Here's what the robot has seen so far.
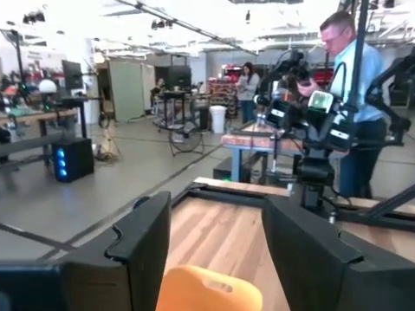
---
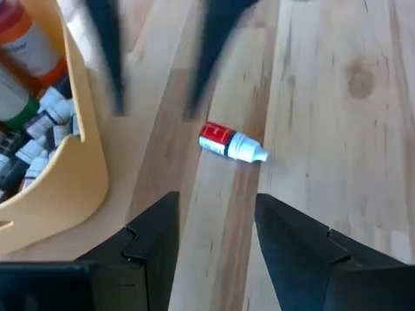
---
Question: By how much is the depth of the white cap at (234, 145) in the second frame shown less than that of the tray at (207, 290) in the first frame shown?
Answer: 221 millimetres

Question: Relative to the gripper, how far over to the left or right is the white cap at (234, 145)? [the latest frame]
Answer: 15 millimetres to the right

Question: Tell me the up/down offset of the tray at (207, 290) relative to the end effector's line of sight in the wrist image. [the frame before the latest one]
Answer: 270 millimetres down

